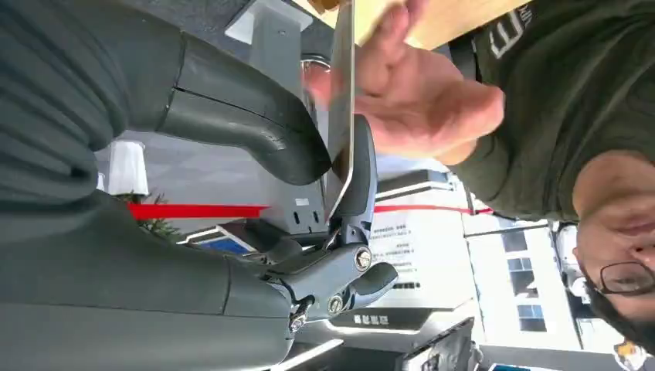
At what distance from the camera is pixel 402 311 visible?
5.41 m

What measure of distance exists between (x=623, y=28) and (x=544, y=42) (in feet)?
0.37

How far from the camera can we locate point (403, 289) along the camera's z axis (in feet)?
17.90

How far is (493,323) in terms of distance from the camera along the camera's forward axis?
16.757ft

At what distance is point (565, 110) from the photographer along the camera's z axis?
0.59 metres

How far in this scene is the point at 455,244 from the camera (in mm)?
5408

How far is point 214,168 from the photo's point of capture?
365.3cm

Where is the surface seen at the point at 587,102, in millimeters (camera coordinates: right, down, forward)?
(455, -149, 580)

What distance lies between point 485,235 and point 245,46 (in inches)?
198.50

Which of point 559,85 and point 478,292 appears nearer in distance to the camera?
point 559,85

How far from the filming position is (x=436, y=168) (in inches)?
219.22

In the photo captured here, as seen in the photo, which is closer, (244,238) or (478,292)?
(244,238)

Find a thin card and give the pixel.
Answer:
(341,109)

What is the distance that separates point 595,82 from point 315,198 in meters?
0.96

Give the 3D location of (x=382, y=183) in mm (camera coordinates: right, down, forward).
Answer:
(957, -70, 5856)

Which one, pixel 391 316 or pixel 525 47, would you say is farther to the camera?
pixel 391 316

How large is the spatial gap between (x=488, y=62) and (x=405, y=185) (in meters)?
4.94

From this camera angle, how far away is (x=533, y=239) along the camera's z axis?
4947 millimetres
